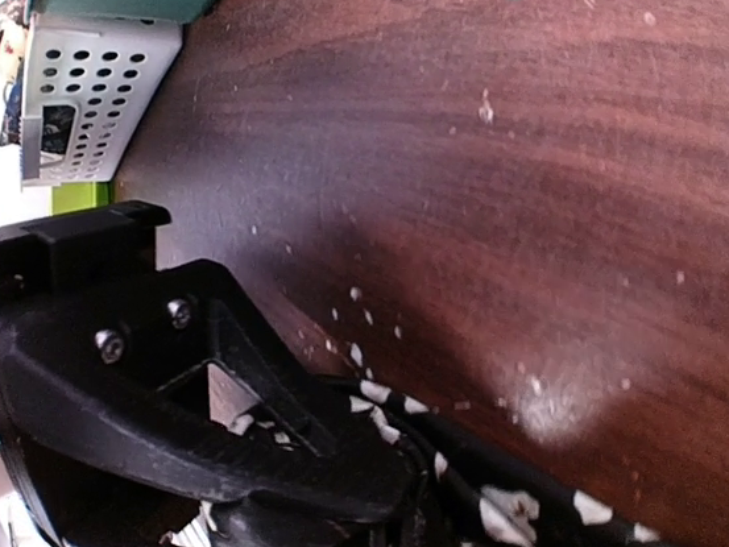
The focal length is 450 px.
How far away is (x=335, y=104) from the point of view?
112mm

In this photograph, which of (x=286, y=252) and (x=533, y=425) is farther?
(x=286, y=252)

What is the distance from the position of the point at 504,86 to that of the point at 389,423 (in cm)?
7.7

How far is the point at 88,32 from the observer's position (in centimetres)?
16.3

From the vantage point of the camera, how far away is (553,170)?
70 millimetres

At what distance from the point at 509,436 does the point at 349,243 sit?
0.194 feet

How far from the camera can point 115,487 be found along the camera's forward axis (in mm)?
100

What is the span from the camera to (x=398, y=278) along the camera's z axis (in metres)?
0.100

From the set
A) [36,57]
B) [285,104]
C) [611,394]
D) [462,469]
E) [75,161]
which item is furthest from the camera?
[75,161]

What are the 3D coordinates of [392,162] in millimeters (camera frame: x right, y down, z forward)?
(6, -25, 99)

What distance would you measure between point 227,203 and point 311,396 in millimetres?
96

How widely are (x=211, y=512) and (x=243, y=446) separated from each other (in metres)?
0.015

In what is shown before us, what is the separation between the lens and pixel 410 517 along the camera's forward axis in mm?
76

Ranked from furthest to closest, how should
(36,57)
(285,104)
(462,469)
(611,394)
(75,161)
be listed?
(75,161), (36,57), (285,104), (462,469), (611,394)

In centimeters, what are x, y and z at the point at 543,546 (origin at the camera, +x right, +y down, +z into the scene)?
(3.5, 5.5, 7.4)

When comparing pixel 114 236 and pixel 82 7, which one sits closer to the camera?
pixel 114 236

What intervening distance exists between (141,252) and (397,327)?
0.246 ft

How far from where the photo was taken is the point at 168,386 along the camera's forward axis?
3.83 inches

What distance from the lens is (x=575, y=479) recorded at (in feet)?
0.227

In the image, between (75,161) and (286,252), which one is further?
(75,161)

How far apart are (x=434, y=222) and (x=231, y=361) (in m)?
0.060

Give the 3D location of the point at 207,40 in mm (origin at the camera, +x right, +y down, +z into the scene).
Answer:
(-74, -107, 180)

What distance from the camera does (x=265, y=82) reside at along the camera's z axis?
139 millimetres
